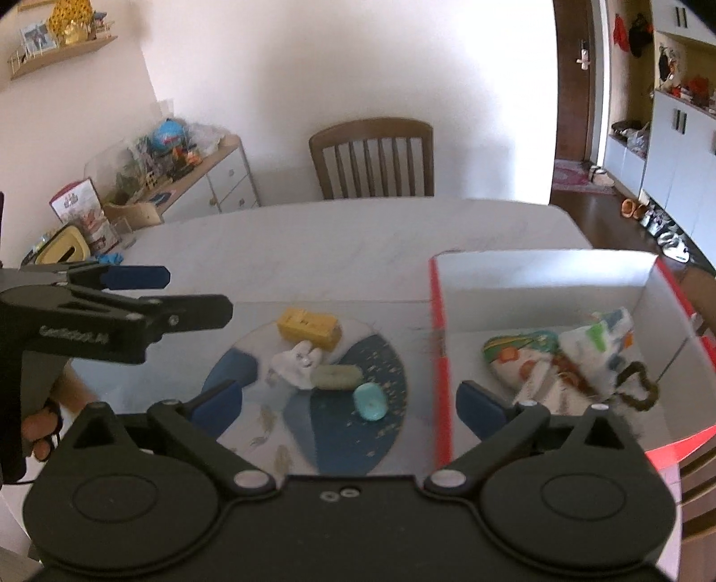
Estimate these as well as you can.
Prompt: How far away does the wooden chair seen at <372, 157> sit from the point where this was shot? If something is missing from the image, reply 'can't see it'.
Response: Approximately 117.9 cm

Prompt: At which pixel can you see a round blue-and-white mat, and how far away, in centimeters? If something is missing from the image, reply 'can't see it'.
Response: <354, 439>, 30.5 cm

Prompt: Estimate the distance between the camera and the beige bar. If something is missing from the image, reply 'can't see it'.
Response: Approximately 33.9 cm

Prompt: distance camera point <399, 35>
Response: Approximately 86.9 cm

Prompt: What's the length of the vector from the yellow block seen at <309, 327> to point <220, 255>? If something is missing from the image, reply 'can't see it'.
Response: Approximately 32.2 cm

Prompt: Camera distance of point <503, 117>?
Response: Approximately 102.1 cm

